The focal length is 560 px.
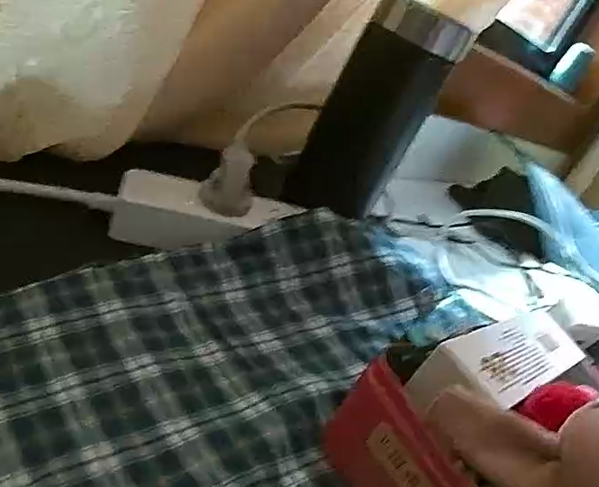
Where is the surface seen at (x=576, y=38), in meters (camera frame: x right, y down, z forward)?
(0.542, -0.469, 1.009)

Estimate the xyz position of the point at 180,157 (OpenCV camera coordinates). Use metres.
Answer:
(-0.092, -0.071, 0.427)

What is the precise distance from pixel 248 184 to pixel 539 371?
204mm

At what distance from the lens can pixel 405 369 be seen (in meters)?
0.237

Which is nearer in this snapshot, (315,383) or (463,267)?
(315,383)

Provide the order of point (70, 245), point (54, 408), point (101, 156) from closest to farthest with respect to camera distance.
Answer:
1. point (54, 408)
2. point (70, 245)
3. point (101, 156)

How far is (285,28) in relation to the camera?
1.194ft

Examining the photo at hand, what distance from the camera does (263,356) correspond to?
28.6cm

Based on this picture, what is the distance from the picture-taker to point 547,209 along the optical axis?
68.8cm

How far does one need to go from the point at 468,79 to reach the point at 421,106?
1.399 feet

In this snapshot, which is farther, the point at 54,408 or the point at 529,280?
the point at 529,280

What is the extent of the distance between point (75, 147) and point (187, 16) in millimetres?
111

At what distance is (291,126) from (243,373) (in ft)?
0.700

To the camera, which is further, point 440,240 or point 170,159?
point 440,240

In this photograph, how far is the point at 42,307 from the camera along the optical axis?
0.258 metres

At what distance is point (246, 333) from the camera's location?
0.298 metres

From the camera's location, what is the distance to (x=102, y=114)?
338 mm

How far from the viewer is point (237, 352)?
283 millimetres

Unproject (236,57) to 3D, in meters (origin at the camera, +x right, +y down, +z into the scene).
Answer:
(-0.045, -0.133, 0.374)

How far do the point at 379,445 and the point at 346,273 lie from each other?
0.151 m

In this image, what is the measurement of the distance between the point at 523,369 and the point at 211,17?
30.2cm

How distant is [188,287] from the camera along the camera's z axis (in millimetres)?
306

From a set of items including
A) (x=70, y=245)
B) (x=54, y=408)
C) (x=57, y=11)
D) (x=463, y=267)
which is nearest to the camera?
(x=54, y=408)
